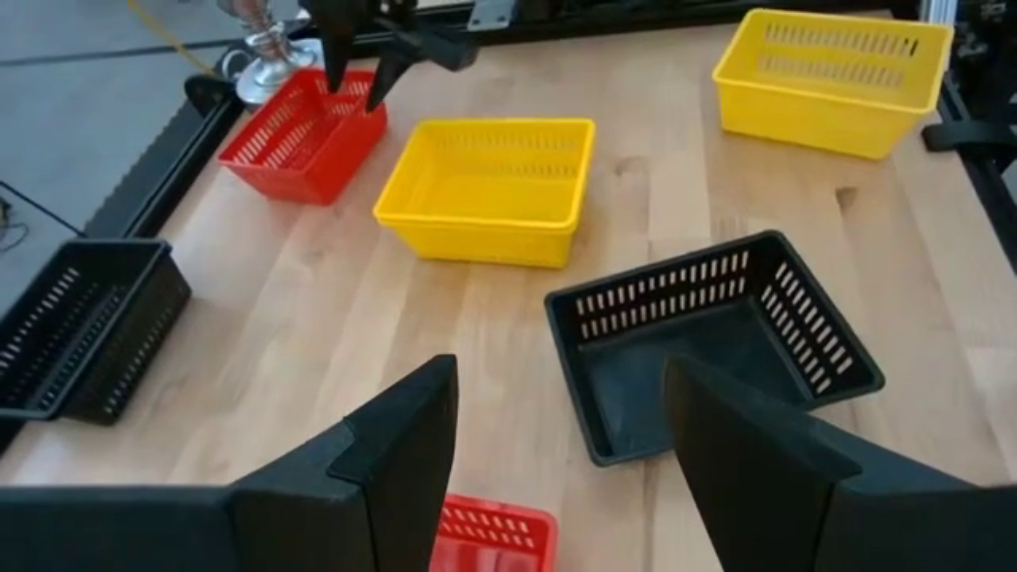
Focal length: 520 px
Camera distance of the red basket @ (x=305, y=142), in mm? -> approx. 562 mm
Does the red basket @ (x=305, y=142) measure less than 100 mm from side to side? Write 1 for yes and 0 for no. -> 0
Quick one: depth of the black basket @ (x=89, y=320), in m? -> approx. 0.455 m
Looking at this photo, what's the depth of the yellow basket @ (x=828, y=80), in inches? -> approx. 18.2 in
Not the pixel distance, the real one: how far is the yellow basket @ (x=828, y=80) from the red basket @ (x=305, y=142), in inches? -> approx. 20.6 in
